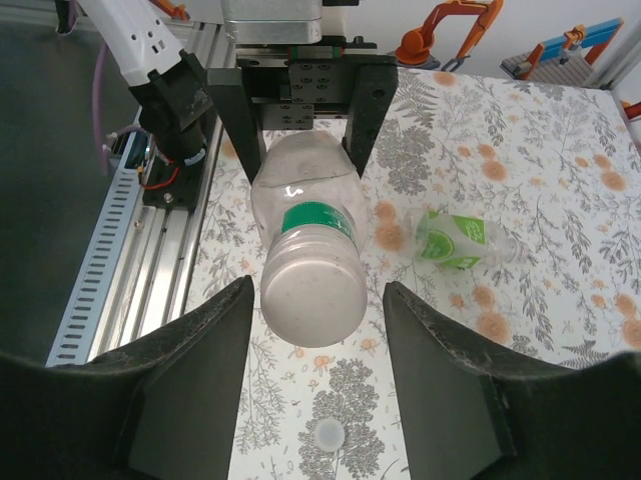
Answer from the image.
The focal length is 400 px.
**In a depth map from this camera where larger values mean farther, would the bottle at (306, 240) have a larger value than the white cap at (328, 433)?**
no

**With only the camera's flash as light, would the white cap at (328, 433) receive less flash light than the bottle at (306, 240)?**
yes

